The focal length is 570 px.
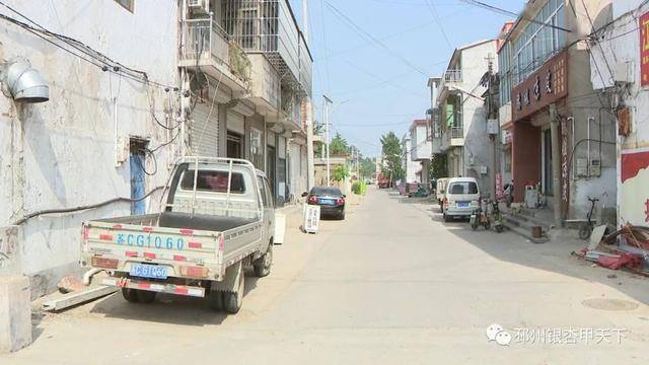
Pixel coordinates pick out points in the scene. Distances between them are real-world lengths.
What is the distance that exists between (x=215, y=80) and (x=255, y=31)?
14.3ft

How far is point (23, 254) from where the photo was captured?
8156 mm

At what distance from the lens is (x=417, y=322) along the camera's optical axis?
723cm

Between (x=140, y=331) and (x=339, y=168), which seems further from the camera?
(x=339, y=168)

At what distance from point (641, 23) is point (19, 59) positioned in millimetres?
11512

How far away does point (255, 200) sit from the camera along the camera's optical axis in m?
10.0

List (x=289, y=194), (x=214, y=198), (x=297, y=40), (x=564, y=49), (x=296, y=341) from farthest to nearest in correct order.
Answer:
1. (x=289, y=194)
2. (x=297, y=40)
3. (x=564, y=49)
4. (x=214, y=198)
5. (x=296, y=341)

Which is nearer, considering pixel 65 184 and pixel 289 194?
pixel 65 184

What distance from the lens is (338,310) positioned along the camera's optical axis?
26.1 ft

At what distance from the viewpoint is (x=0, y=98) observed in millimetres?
7617

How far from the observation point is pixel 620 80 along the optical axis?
12398 millimetres

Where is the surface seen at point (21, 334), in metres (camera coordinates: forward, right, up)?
(5.95, -3.16, -1.58)

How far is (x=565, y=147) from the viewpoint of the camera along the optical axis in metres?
17.8

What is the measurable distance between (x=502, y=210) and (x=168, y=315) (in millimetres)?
21951

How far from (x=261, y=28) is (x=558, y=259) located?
42.4 feet

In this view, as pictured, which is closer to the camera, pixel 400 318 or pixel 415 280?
pixel 400 318

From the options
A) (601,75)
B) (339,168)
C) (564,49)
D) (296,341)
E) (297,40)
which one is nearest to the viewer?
(296,341)

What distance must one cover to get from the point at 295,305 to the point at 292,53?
60.5 feet

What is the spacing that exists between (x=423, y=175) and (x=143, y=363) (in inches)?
2956

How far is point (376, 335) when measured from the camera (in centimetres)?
663

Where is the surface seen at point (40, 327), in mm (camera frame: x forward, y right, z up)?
(6750, -3364, -1721)

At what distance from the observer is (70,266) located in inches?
369

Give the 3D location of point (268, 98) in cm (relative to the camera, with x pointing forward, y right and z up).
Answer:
(2125, -210, 311)
